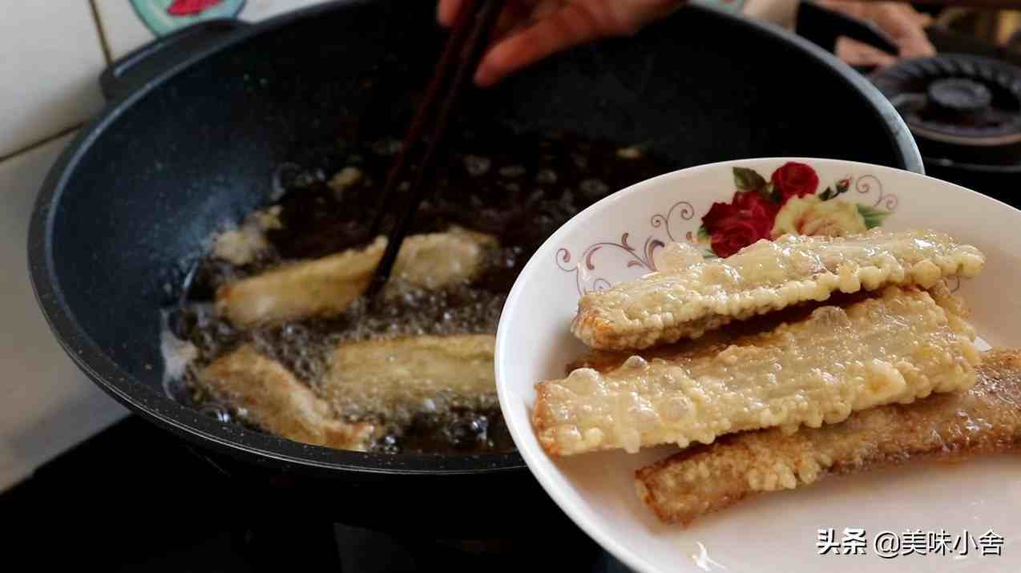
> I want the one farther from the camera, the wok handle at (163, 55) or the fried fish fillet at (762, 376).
The more distant is the wok handle.
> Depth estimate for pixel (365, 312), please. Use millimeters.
Around 538 millimeters.
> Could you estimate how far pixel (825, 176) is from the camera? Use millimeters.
362 millimeters, roughly.
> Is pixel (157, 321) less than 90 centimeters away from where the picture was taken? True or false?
True
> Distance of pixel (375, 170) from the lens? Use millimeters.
630 millimeters from the camera.
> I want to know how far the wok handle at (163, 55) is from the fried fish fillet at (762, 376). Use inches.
Roughly 13.4 inches.
